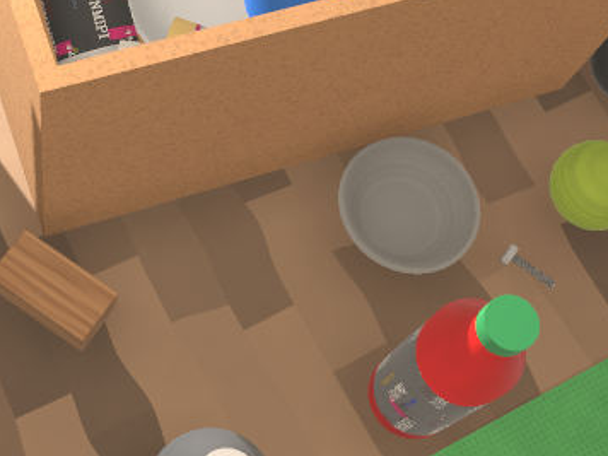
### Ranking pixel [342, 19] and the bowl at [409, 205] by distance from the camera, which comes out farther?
the bowl at [409, 205]

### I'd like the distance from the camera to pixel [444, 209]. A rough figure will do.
33 inches

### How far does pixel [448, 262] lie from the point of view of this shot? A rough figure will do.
31 inches

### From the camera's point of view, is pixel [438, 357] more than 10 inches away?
yes

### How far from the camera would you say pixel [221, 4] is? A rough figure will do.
32 inches

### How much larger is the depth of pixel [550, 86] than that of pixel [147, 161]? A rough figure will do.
6 inches

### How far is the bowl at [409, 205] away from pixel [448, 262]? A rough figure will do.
2 inches

